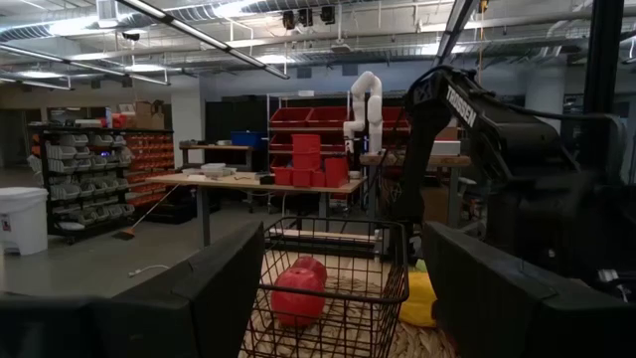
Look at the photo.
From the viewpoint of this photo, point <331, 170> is 238 centimeters away.
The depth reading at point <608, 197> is 25 centimeters.
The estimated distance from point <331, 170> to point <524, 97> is 413 centimeters.
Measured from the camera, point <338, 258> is 77 centimeters away.
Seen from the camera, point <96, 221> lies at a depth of 362 centimeters.
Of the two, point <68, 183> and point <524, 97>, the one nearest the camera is point <68, 183>.
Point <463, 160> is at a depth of 242 centimeters.
